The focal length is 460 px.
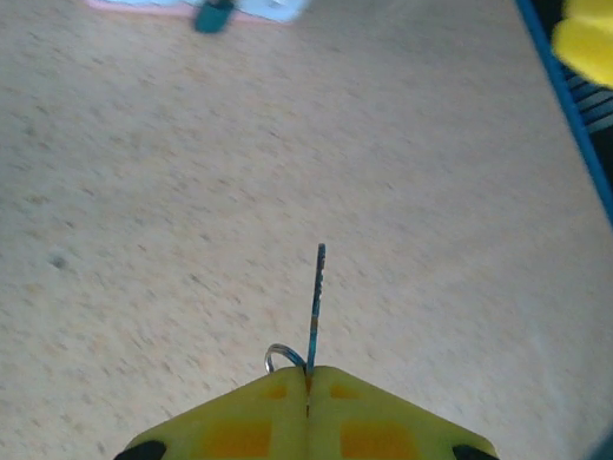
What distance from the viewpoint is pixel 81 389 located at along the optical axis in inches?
8.69

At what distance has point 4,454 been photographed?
0.648 ft

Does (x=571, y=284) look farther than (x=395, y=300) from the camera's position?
Yes

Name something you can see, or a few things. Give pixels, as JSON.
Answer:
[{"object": "key", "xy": [314, 302]}]

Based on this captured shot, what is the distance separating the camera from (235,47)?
0.336 metres

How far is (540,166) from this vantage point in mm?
547

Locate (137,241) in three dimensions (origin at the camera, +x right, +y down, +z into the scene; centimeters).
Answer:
(-9.5, 0.6, 25.6)

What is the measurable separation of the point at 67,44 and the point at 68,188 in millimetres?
91

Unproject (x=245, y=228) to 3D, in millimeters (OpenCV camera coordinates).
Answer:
(-39, -1, 298)

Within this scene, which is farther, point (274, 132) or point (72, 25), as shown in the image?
point (274, 132)

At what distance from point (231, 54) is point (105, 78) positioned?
9.6cm

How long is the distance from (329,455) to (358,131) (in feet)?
1.135

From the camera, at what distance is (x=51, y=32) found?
10.32 inches

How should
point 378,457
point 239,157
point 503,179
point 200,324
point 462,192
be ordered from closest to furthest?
point 378,457
point 200,324
point 239,157
point 462,192
point 503,179

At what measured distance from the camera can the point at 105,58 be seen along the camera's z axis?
276mm

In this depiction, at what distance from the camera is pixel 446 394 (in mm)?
354

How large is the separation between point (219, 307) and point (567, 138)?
555 mm

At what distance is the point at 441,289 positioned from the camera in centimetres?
38.6
